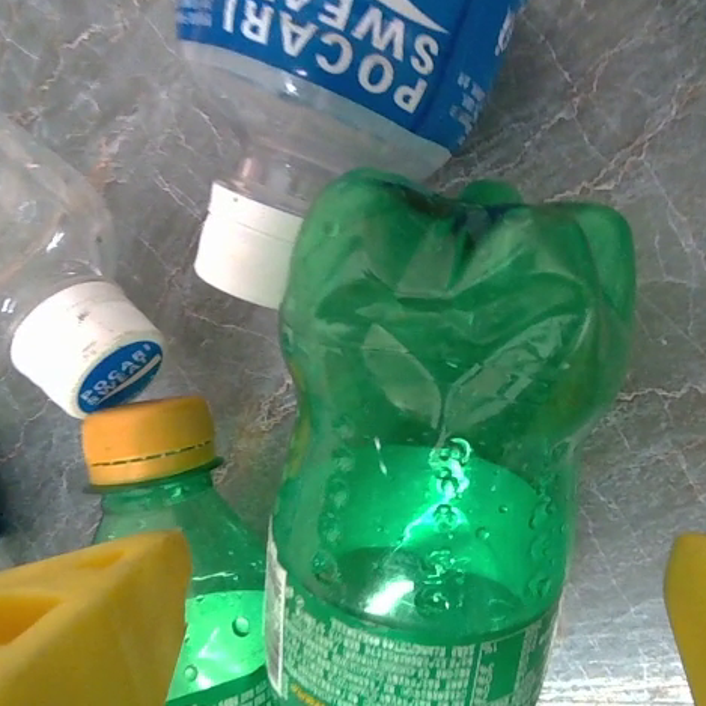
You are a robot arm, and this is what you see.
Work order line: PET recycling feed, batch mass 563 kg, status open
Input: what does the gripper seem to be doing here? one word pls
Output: Grasping
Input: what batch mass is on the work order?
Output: The work order lists a batch mass of 563 kg.
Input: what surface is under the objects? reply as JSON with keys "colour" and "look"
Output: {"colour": "grey", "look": "veined, marble-like"}
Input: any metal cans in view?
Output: No, none visible.
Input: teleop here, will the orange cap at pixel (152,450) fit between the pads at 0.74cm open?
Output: no
